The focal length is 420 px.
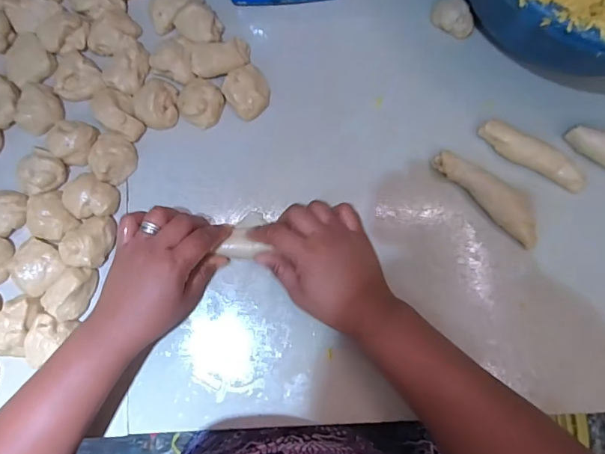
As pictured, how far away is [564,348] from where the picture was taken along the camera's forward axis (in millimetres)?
415

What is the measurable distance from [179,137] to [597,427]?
145.1 cm

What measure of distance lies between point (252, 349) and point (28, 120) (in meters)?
0.32

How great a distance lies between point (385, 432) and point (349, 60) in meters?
0.44

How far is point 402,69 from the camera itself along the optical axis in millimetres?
450

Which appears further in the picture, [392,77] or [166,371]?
[392,77]

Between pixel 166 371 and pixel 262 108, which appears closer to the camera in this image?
pixel 166 371

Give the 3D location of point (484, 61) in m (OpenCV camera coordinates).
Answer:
(0.186, -0.170, 0.453)

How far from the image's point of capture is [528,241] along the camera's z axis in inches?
16.52

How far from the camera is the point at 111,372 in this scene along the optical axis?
1.111 feet

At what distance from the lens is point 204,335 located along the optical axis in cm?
40.0

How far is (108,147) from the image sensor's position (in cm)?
40.3

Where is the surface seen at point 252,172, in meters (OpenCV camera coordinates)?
(-0.052, -0.056, 0.428)

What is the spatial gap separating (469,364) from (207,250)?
0.23 metres

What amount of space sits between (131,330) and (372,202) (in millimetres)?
255

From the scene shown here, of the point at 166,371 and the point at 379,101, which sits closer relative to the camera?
the point at 166,371

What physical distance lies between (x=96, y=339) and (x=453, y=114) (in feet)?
1.30

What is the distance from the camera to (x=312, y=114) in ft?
1.45

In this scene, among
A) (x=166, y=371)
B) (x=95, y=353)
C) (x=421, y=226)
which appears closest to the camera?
(x=95, y=353)

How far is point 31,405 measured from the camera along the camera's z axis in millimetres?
315

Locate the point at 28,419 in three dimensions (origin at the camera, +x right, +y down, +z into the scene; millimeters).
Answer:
(-213, 150, 310)

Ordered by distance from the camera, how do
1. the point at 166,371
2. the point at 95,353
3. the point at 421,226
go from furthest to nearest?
the point at 421,226 → the point at 166,371 → the point at 95,353

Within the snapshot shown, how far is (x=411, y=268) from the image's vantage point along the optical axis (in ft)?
1.42
